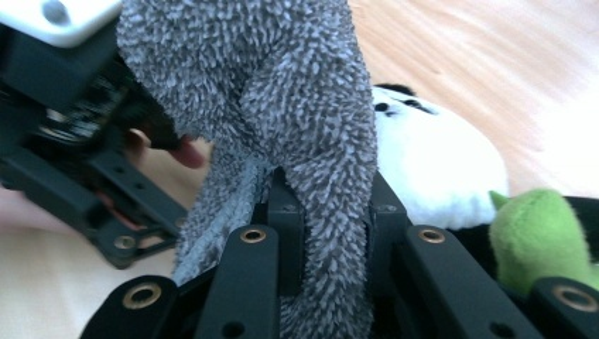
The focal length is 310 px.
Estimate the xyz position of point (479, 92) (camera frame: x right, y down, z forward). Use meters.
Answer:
(0.149, -0.064, 0.250)

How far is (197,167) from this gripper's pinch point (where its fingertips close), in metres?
0.115

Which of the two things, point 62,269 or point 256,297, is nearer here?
point 256,297

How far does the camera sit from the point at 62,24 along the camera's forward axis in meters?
0.090

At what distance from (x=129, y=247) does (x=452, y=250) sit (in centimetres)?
10.7

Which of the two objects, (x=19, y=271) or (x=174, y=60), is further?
(x=19, y=271)

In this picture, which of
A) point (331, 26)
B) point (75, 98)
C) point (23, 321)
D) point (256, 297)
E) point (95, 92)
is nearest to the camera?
point (256, 297)

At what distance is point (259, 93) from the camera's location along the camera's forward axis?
79 millimetres

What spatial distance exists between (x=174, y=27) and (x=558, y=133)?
278 mm

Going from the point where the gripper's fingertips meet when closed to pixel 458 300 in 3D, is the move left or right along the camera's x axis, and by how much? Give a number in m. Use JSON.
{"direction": "right", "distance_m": 0.019}

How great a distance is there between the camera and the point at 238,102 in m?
0.085

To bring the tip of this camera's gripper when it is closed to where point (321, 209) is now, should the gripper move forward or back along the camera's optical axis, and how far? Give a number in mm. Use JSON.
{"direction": "back", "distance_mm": 34}

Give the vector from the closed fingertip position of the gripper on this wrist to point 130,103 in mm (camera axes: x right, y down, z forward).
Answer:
(-86, -39, 28)

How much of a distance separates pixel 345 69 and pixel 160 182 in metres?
0.200

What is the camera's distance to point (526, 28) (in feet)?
0.904

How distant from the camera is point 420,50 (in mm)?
272

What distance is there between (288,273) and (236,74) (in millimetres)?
53

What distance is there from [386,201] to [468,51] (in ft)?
0.831

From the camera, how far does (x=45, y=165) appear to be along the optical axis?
108 millimetres

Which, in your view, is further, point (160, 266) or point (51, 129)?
point (160, 266)

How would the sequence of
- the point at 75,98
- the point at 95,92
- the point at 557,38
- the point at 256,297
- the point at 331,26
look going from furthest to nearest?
1. the point at 557,38
2. the point at 95,92
3. the point at 75,98
4. the point at 331,26
5. the point at 256,297

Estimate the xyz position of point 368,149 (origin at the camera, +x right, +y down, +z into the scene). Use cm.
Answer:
(1.8, -0.6, 8.0)

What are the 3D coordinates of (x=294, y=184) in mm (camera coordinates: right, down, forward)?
(-1, 4, 84)

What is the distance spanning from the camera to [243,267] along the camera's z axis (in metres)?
0.061

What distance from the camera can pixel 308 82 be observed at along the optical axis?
76 millimetres

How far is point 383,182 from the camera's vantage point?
0.089 m
